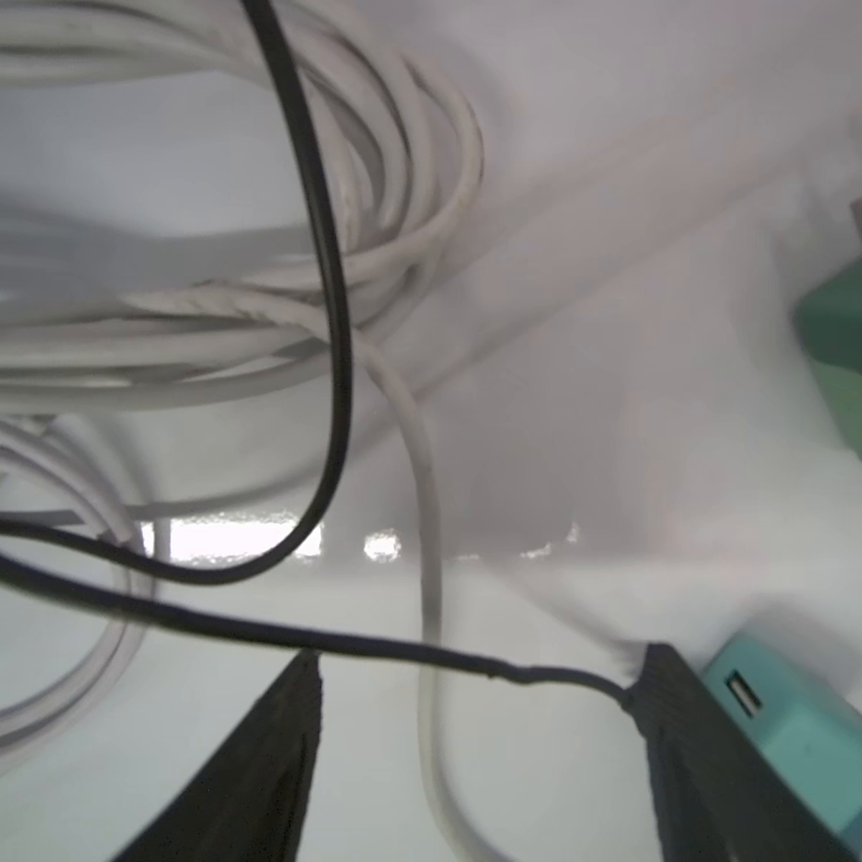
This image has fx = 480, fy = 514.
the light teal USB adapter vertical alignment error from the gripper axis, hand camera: Down: 3.0cm
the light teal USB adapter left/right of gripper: Right
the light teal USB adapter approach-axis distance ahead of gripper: 1.1cm
